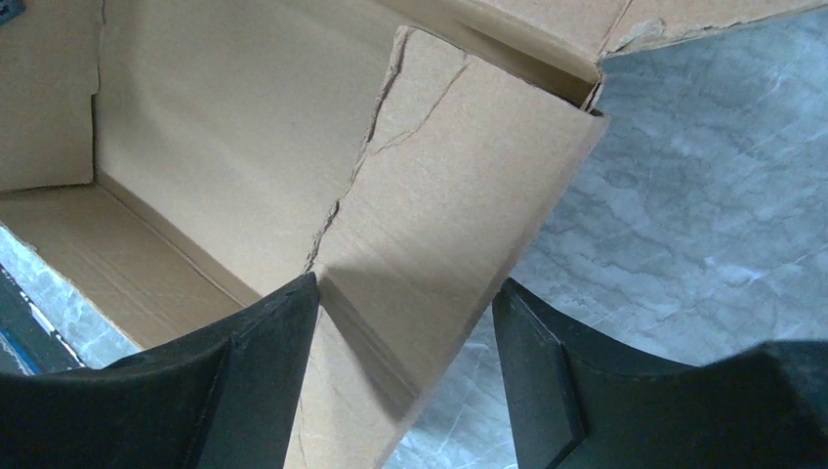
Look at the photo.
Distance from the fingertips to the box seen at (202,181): 15.1 centimeters.
